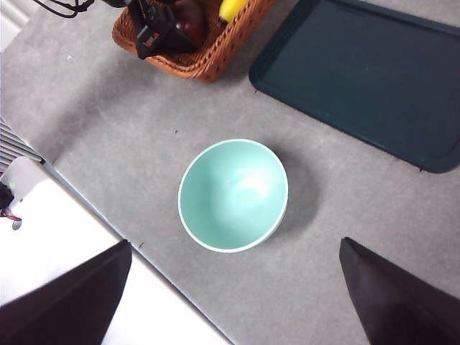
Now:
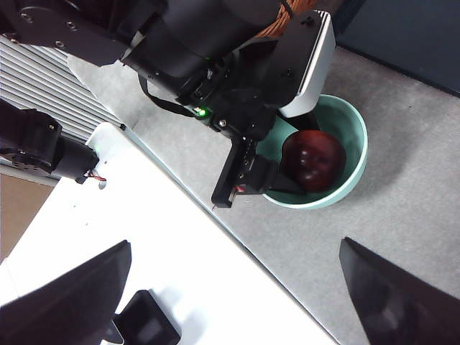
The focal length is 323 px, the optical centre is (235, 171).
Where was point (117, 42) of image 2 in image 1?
moved
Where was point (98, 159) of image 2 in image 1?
[12, 197]
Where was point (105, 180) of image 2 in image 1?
[20, 220]
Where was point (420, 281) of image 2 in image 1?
on the gripper
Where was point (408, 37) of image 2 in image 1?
[316, 85]
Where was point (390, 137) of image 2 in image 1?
[305, 174]
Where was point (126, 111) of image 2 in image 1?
[46, 146]
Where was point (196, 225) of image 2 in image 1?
hidden
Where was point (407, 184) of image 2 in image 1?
[320, 216]
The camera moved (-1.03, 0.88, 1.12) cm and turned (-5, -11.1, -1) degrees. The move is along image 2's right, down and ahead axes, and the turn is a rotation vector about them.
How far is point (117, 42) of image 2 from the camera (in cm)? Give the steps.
Match in image 1: it moved, so can't triangulate
Estimated depth ≈ 18.6 cm
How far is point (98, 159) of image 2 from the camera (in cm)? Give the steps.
Match in image 1: (12, 197)
Lens distortion: small
Corrected for the turn = (12, 197) rotated by (5, 11.1, 1) degrees = (95, 164)
Shift in y = 164 - 159 = 5 px, too small to triangulate
Estimated depth ≈ 56.0 cm
